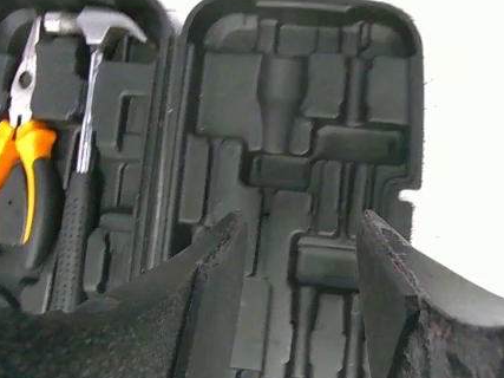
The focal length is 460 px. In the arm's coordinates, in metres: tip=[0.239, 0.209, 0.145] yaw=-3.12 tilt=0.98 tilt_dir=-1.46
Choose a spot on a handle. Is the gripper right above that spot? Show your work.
Handle: pixel (4, 154)
Going straight down, the gripper lands at: (330, 217)
Gap right in the image ≈ -0.207 m
Gap up in the image ≈ 0.039 m
Image right, in the arm's axes = (cos(yaw), sin(yaw)) = (cos(-3.12), sin(-3.12)) = (-1.000, -0.022)
Image up, in the arm's axes = (-sin(yaw), cos(yaw)) = (0.022, -1.000)
Move = gap right × image right + gap up × image up = -0.207 × (-1.000, -0.022) + 0.039 × (0.022, -1.000) = (0.208, -0.034) m
Goal = tip + move = (0.239, 0.209) + (0.208, -0.034) = (0.447, 0.175) m
Length of the move = √(0.208² + (-0.034)²) = 0.211 m
Lined up (within 0.02 m)? 0.211 ≥ 0.02, so no
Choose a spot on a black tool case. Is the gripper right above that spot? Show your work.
Black tool case: pixel (276, 112)
Going straight down, the gripper lands at: (330, 217)
Gap right in the image ≈ -0.034 m
Gap up in the image ≈ 0.063 m
Image right, in the arm's axes = (cos(yaw), sin(yaw)) = (cos(-3.12), sin(-3.12)) = (-1.000, -0.022)
Image up, in the arm's axes = (-sin(yaw), cos(yaw)) = (0.022, -1.000)
Move = gap right × image right + gap up × image up = -0.034 × (-1.000, -0.022) + 0.063 × (0.022, -1.000) = (0.035, -0.062) m
Goal = tip + move = (0.239, 0.209) + (0.035, -0.062) = (0.274, 0.147) m
Length of the move = √(0.035² + (-0.062)²) = 0.071 m
Lined up (within 0.02 m)? 0.071 ≥ 0.02, so no
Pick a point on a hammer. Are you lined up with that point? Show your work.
Hammer: pixel (103, 26)
Going straight down, the gripper lands at: (330, 217)
Gap right in the image ≈ -0.142 m
Gap up in the image ≈ 0.119 m
Image right, in the arm's axes = (cos(yaw), sin(yaw)) = (cos(-3.12), sin(-3.12)) = (-1.000, -0.022)
Image up, in the arm's axes = (-sin(yaw), cos(yaw)) = (0.022, -1.000)
Move = gap right × image right + gap up × image up = -0.142 × (-1.000, -0.022) + 0.119 × (0.022, -1.000) = (0.145, -0.116) m
Goal = tip + move = (0.239, 0.209) + (0.145, -0.116) = (0.384, 0.093) m
Length of the move = √(0.145² + (-0.116)²) = 0.186 m
Lined up (within 0.02 m)? 0.186 ≥ 0.02, so no
